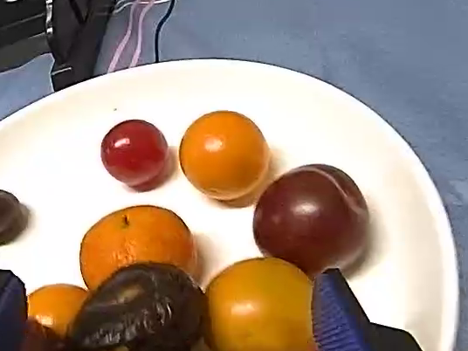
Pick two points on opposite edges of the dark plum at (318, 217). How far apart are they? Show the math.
True size: about 3.9 cm
Edges: (253, 235), (366, 205)
Size in the image = sqrt((366 - 253)^2 + (235 - 205)^2) = 117 px
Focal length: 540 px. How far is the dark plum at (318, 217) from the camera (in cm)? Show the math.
Distance = focal length * true size / size in the image = 540 * 3.9 / 117 = 18.0 cm
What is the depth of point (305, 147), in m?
0.225
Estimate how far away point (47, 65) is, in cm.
40.2
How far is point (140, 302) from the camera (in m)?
0.144
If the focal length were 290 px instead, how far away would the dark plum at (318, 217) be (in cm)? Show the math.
Distance = focal length * true size / size in the image = 290 * 3.9 / 117 = 9.7 cm
